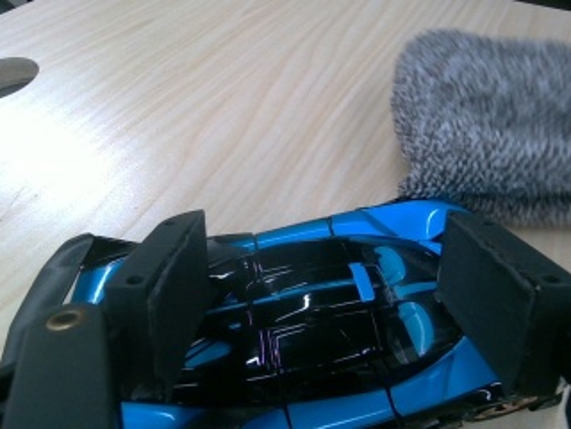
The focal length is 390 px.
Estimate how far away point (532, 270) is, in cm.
6.7
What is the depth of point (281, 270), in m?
0.10
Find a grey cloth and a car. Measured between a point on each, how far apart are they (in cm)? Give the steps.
Grey cloth: pixel (516, 111), depth: about 13.1 cm
Car: pixel (331, 347), depth: about 8.3 cm
Difference in the image plane: about 9.3 cm
Depth difference = 13.1 - 8.3 = 4.8 cm
Distance = sqrt(difference in the image plane^2 + depth difference^2) = sqrt(9.3^2 + 4.8^2) = 10.5 cm
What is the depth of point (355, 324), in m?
0.09
